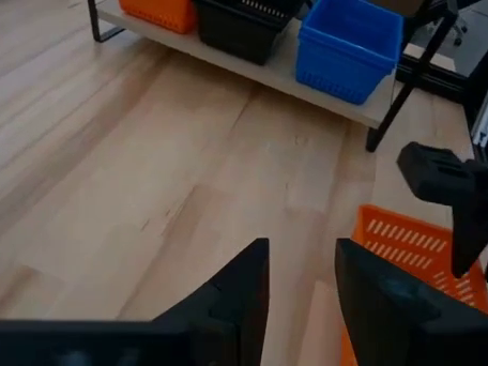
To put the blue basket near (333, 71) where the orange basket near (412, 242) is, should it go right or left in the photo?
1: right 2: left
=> 1: right
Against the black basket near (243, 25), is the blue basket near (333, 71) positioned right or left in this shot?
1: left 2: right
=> 2: right
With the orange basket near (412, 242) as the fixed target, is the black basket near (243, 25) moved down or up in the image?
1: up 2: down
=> 2: down
